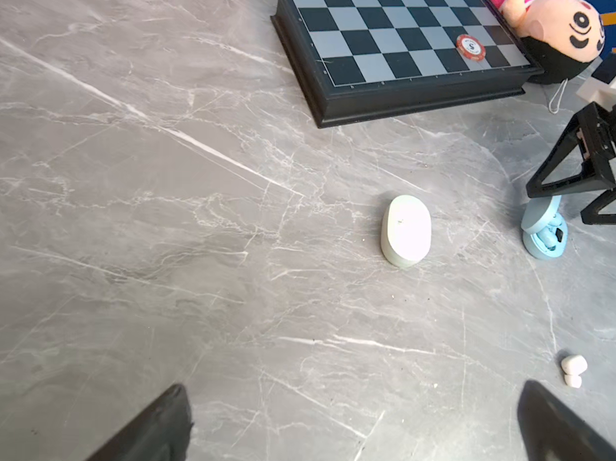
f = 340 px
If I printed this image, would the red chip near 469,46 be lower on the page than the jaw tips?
No.
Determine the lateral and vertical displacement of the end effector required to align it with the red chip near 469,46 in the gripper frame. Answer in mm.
The alignment correction needed for the red chip near 469,46 in gripper coordinates is 146 mm to the right and 71 mm up.
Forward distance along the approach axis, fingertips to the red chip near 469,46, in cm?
That'd be 39.0 cm.
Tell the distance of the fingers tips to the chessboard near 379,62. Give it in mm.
Approximately 329 mm.
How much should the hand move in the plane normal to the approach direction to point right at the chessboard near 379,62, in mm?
It's 30 mm to the right and 58 mm up.
